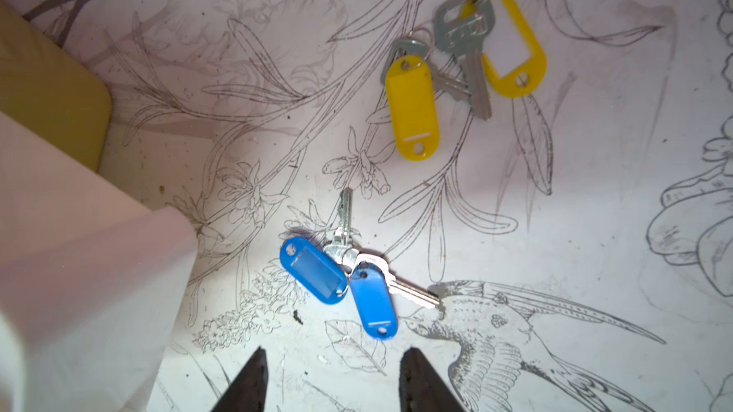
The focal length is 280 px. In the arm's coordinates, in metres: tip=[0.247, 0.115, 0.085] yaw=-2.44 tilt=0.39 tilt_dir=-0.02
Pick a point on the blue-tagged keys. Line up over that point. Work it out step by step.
Blue-tagged keys: at (334, 279)
Where the gripper would land: (375, 273)
Gap right in the image ≈ -0.026 m
Gap up in the image ≈ -0.007 m
Image right, in the arm's axes = (cos(yaw), sin(yaw)) = (cos(-2.44), sin(-2.44)) = (-0.764, -0.645)
Image up, in the arm's axes = (-sin(yaw), cos(yaw)) = (0.645, -0.764)
Move = gap right × image right + gap up × image up = -0.026 × (-0.764, -0.645) + (-0.007) × (0.645, -0.764) = (0.015, 0.022) m
Goal = tip + move = (0.247, 0.115) + (0.015, 0.022) = (0.262, 0.137) m
Length of the move = √(0.015² + 0.022²) = 0.027 m
Already lined up (within 0.02 m)? 0.027 ≥ 0.02, so no
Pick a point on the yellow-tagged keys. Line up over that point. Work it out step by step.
Yellow-tagged keys: at (412, 101)
Where the gripper would land: (375, 273)
Gap right in the image ≈ 0.016 m
Gap up in the image ≈ 0.089 m
Image right, in the arm's axes = (cos(yaw), sin(yaw)) = (cos(-2.44), sin(-2.44)) = (-0.764, -0.645)
Image up, in the arm's axes = (-sin(yaw), cos(yaw)) = (0.645, -0.764)
Move = gap right × image right + gap up × image up = 0.016 × (-0.764, -0.645) + 0.089 × (0.645, -0.764) = (0.045, -0.078) m
Goal = tip + move = (0.247, 0.115) + (0.045, -0.078) = (0.292, 0.037) m
Length of the move = √(0.045² + (-0.078)²) = 0.090 m
Already lined up (within 0.02 m)? 0.090 ≥ 0.02, so no
